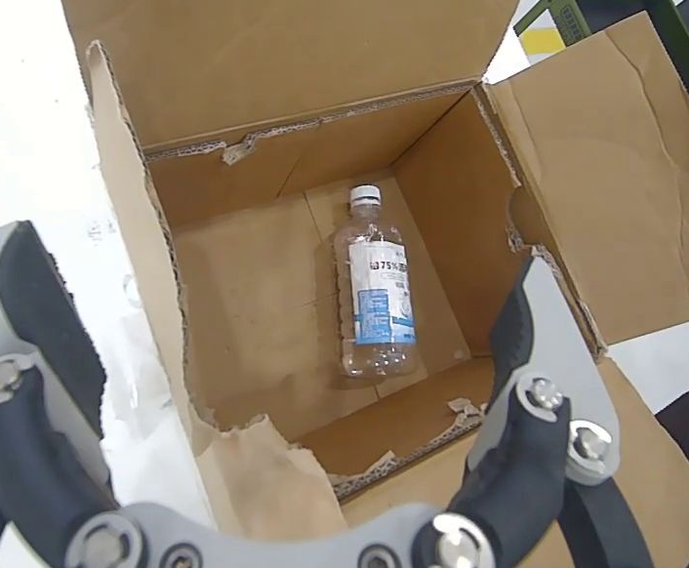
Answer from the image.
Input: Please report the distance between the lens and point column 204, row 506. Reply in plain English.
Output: The depth is 39.7 cm.
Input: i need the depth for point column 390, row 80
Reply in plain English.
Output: Depth: 33.4 cm.
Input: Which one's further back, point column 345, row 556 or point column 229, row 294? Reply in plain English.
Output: It would be point column 229, row 294.
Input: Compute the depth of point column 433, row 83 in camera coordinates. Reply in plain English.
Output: About 36.1 cm.
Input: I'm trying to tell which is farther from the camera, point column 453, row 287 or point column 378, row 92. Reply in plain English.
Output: Point column 453, row 287 is farther.
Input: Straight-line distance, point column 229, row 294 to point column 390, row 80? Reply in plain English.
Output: It's about 23.4 cm.
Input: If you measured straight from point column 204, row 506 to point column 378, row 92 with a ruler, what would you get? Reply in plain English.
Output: Estimated: 36.3 cm.
